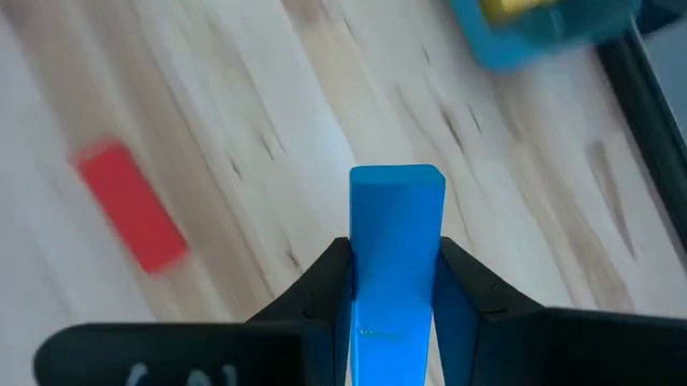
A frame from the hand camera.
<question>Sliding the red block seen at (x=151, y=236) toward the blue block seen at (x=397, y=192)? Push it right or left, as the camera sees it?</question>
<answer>Right</answer>
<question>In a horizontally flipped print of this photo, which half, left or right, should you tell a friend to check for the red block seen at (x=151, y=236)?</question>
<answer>Right</answer>
